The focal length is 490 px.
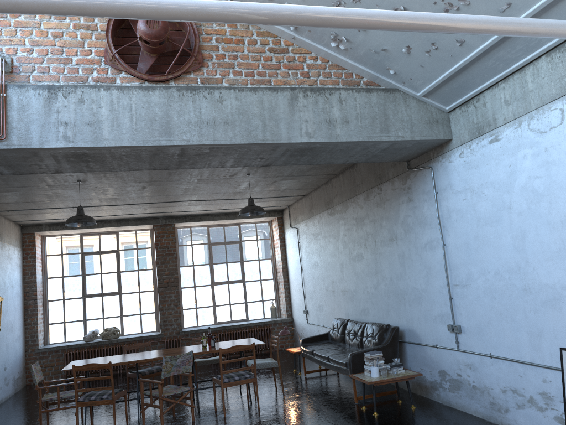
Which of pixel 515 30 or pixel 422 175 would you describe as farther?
pixel 422 175

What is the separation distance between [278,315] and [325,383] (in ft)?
18.9

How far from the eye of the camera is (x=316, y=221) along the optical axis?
1133 cm

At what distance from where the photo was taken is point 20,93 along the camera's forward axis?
4939 mm

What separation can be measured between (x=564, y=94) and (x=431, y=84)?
158 centimetres

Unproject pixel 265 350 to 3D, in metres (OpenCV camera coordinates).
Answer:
(-0.48, 3.77, 13.44)

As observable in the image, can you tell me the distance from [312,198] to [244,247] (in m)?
3.79

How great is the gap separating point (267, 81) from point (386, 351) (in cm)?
434

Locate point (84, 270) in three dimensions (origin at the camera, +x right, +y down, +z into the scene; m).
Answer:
(-5.38, 1.58, 13.31)

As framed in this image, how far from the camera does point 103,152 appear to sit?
5.27 m

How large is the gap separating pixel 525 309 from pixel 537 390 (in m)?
0.83

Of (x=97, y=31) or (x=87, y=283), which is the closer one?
(x=97, y=31)

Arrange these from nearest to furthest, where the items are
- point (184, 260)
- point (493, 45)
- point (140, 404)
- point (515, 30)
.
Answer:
point (515, 30) < point (493, 45) < point (140, 404) < point (184, 260)

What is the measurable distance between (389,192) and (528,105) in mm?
3113

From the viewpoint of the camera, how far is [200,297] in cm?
1399

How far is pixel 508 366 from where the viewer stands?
5430 millimetres

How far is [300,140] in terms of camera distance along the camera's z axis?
563cm

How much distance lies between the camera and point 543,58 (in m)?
4.72

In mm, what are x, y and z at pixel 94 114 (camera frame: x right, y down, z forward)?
(-1960, -1013, 5089)

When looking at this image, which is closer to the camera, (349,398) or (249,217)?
(349,398)

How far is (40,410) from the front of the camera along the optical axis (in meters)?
7.29

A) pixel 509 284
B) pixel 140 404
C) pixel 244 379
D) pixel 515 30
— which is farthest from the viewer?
pixel 140 404

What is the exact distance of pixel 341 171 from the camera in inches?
383
